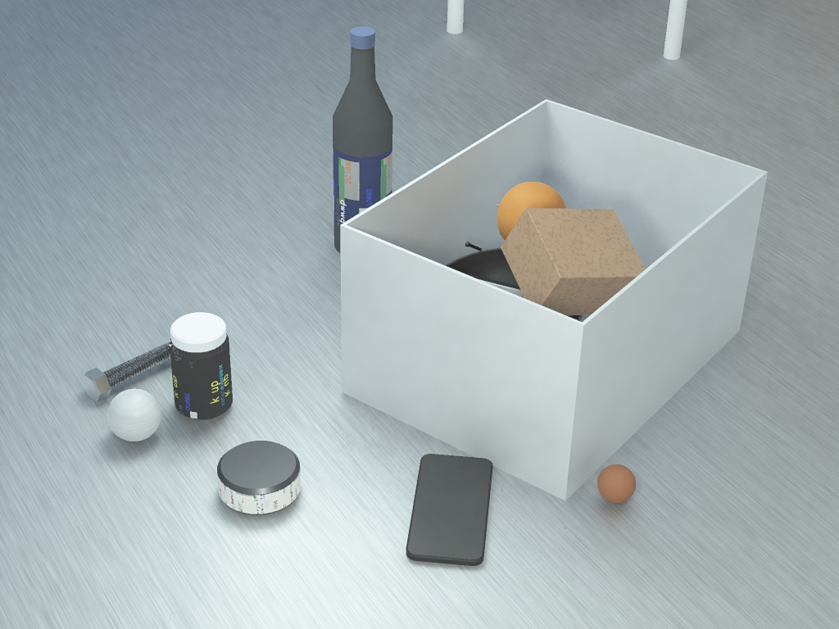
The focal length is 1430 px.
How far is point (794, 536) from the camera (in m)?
1.442
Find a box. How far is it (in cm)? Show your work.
Pixel: (571, 258)
Opposite edges: (517, 283), (622, 227)
Span in the image = √((622 - 517)² + (283 - 227)²) = 119 px
Real span ≈ 13.3 cm
Distance = focal length × real span / span in the image = 1430 × 13.3 / 119 = 159.8 cm
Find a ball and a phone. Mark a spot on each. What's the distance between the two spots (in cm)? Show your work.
Ball: at (133, 414), depth ≈ 150.9 cm
Phone: at (450, 510), depth ≈ 145.1 cm
Difference across the image ≈ 34.6 cm
Depth difference = 150.9 - 145.1 = 5.8 cm
Distance = √(difference across the image² + depth difference²) = √(34.6² + 5.8²) = 35.1 cm
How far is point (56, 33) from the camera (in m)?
2.459
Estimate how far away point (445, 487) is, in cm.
148.0
